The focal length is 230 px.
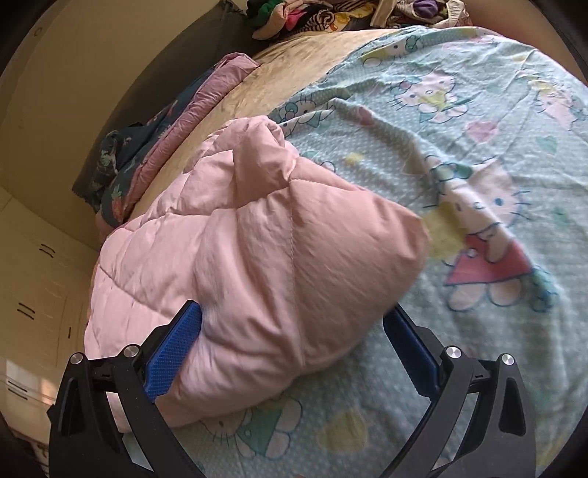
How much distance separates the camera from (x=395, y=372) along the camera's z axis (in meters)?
0.10

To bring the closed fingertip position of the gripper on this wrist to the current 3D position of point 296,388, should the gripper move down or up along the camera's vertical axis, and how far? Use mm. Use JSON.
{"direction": "down", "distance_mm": 65}

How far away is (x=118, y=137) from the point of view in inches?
38.14

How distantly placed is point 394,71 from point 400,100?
8.8cm

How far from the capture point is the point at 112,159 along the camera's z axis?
3.228 ft

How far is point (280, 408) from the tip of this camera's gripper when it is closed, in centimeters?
8.4

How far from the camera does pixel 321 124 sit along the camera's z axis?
258 millimetres

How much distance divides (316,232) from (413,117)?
0.610ft

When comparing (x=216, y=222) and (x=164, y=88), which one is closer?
(x=216, y=222)

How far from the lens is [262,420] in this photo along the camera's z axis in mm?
131

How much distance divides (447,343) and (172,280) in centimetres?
16.0

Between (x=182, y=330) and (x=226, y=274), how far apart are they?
0.112ft

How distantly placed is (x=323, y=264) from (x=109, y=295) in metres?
0.21

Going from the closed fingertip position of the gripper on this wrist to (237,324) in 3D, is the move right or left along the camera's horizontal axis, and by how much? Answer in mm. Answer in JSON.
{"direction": "left", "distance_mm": 23}

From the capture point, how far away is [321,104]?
0.901 ft

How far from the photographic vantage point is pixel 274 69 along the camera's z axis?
1.936ft

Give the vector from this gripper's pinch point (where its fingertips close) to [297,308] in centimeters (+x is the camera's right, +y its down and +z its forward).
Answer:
(0.1, -1.2, -5.0)

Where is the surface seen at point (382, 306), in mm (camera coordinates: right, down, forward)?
(35, 25, 81)

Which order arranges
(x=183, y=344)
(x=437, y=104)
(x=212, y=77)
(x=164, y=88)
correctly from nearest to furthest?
1. (x=183, y=344)
2. (x=437, y=104)
3. (x=212, y=77)
4. (x=164, y=88)

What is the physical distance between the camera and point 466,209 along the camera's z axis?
10.7 centimetres

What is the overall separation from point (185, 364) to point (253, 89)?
28.76 inches

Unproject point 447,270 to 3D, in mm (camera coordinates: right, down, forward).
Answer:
(91, 17, 109)

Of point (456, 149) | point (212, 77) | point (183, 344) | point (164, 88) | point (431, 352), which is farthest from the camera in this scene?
point (164, 88)

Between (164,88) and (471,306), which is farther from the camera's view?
(164,88)

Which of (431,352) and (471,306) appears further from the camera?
(471,306)

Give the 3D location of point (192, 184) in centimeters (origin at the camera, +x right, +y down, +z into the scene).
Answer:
(-8.2, -4.6, 16.8)

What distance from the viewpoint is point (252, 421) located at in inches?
5.32
